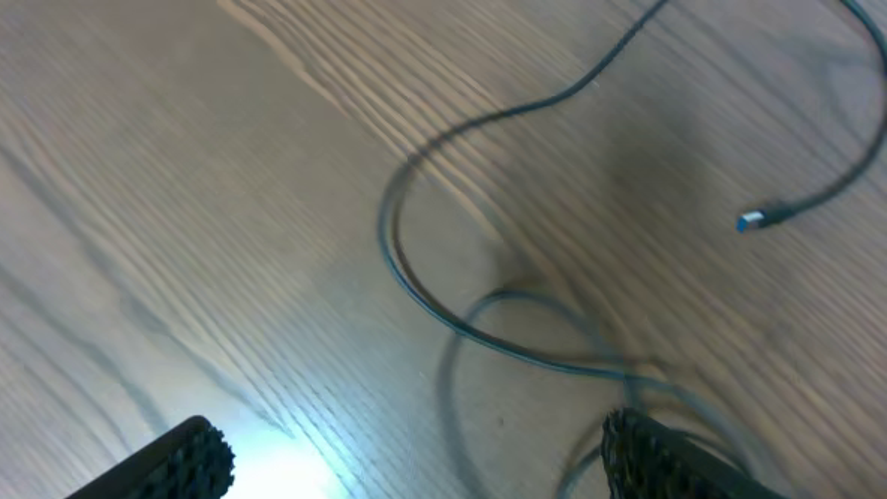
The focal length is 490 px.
To line the gripper up with the small plug, it needs to move 239 mm right.
The approach-axis offset between the TCP and the small plug is 232 mm.
